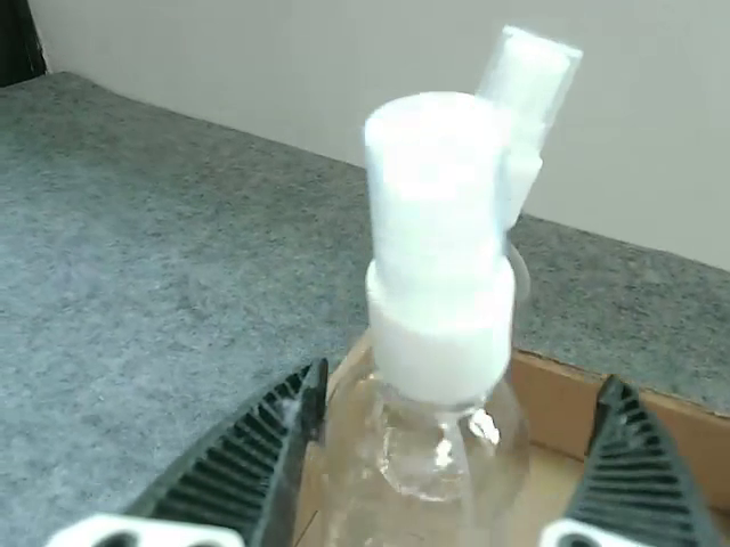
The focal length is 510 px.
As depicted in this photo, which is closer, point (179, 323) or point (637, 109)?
point (179, 323)

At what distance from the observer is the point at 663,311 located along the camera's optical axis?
0.27 metres

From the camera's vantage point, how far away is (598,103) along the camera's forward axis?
290 millimetres

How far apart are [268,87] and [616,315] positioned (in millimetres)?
305

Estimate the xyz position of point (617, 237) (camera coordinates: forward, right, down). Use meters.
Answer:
(0.322, 0.149, -0.023)

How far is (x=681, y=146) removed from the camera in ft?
0.92

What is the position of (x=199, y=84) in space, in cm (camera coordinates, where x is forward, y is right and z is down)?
(44.7, -15.5, -16.4)

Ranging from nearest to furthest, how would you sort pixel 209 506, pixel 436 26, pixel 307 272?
pixel 209 506
pixel 307 272
pixel 436 26

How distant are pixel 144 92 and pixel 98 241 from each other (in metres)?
0.25

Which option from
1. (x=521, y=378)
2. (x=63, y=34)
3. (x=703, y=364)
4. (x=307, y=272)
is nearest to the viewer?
(x=521, y=378)

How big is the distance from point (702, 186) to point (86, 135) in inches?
17.55

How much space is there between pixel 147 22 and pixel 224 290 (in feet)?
1.01

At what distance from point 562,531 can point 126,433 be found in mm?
174

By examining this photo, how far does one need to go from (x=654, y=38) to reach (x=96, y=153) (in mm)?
381

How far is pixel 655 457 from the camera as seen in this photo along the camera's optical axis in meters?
0.09

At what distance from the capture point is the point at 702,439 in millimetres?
164

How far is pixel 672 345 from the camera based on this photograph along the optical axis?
0.25m

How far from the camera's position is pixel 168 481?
3.21 inches

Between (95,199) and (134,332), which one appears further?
(95,199)

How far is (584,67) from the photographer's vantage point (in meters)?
0.28

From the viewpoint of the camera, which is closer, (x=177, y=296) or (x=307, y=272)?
(x=177, y=296)

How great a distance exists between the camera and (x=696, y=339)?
0.822 ft

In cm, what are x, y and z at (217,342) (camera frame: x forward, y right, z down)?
(23.5, -7.4, 3.1)
